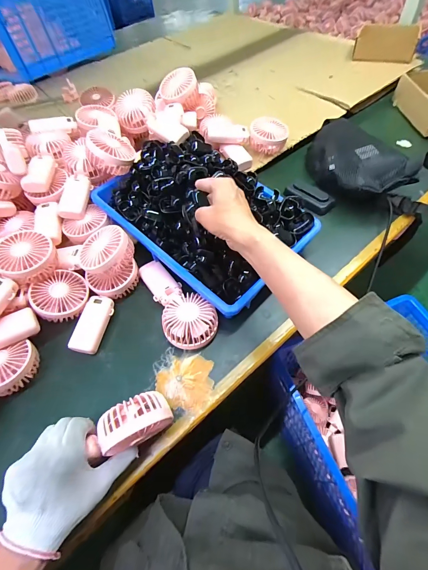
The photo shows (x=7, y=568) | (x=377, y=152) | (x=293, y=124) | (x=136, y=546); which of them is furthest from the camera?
(x=293, y=124)

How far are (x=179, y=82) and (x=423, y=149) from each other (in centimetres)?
61.6

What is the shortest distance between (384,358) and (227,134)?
1.892 feet

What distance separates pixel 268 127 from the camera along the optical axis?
2.051 feet

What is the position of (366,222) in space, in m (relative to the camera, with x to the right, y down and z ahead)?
(0.322, -0.131, 0.590)

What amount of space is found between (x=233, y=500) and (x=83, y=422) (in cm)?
21.8

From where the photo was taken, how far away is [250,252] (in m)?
0.337

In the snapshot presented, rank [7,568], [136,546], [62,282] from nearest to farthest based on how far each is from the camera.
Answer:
[7,568] → [136,546] → [62,282]

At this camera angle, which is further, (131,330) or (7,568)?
(131,330)

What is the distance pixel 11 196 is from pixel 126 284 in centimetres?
29.6

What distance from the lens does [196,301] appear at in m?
0.445

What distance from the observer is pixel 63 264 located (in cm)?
48.3

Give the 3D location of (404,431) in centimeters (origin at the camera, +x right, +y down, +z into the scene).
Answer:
(12.8, 9.8, 18.8)

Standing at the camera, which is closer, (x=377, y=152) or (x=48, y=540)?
(x=48, y=540)

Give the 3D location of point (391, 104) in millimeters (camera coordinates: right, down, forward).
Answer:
(499, -508, 787)

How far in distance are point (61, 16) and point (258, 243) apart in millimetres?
1224

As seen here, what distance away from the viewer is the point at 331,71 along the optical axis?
0.834 metres

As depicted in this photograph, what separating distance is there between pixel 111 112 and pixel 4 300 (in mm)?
496

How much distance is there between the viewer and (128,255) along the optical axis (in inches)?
17.92

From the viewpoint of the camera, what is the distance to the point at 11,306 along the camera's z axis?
1.412ft

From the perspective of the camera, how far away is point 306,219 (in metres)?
0.487

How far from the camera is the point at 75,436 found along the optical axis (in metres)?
0.322

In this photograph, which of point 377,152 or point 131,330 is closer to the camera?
point 131,330
